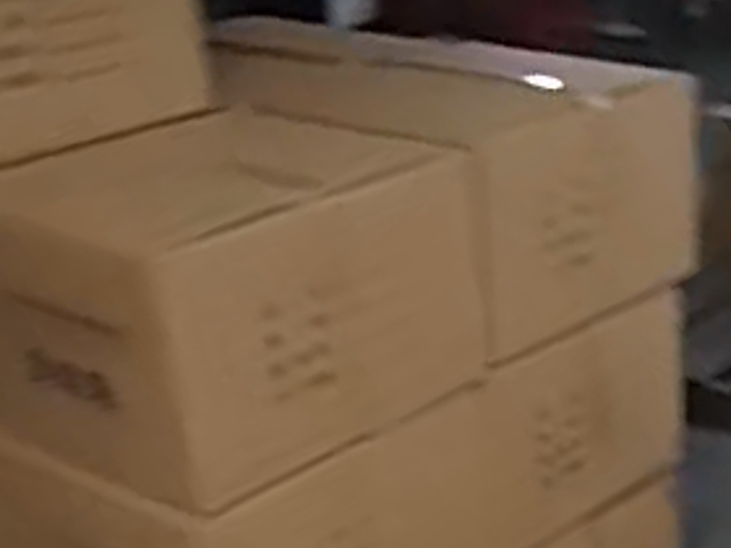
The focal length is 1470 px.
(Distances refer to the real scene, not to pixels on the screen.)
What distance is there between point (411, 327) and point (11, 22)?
0.509 m

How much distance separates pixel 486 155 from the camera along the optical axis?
65.88 inches

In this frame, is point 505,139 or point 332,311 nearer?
point 332,311

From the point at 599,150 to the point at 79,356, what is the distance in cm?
64.2

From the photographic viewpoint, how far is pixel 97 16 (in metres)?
1.665

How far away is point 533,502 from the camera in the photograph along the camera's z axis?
1.844 meters

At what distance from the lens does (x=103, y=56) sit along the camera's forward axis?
169.4 centimetres

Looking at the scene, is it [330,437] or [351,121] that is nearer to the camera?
[330,437]

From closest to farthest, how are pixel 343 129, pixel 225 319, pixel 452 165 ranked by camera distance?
pixel 225 319, pixel 452 165, pixel 343 129

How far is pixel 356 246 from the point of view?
151.2 cm

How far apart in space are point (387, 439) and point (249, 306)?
0.264 metres

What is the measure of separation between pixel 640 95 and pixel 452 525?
573 mm

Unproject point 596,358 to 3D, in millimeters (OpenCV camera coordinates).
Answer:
(293, 108, 1849)

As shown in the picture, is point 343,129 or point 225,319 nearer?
point 225,319

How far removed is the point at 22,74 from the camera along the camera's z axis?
1.633 m

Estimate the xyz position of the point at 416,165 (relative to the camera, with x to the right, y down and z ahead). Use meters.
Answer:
(0.055, -0.114, 1.563)

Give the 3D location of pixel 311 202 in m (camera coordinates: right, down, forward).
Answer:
(-0.049, -0.069, 1.463)

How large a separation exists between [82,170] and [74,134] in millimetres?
41

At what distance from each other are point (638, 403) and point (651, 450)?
8.4cm

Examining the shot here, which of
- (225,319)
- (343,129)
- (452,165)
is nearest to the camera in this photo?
(225,319)

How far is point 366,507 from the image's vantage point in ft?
5.322

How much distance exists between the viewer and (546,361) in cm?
178.5

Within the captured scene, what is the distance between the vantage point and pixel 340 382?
5.056 feet
